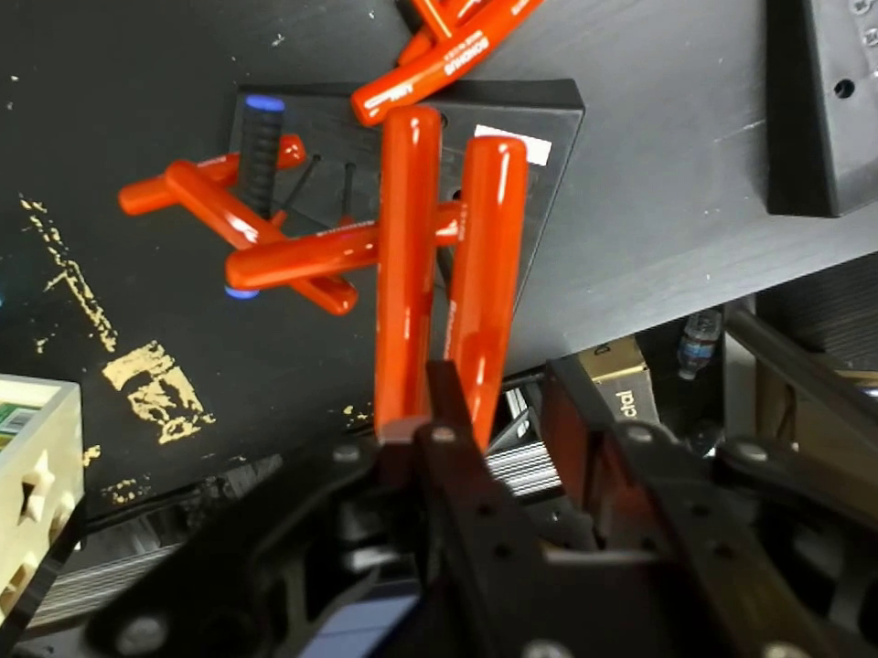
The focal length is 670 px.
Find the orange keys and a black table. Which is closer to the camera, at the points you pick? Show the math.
Orange keys: pixel (488, 255), depth: about 18.1 cm
Black table: pixel (105, 109), depth: about 41.2 cm
Depths: 18.1 < 41.2
Closer to the camera: orange keys
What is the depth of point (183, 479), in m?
0.513
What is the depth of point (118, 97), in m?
0.410
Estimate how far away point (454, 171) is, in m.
0.396
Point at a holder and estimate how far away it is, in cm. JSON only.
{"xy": [365, 160], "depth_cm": 40.8}
